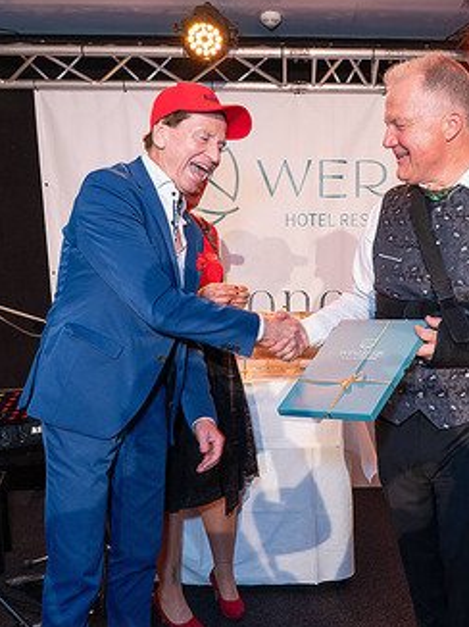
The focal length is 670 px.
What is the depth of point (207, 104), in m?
1.578
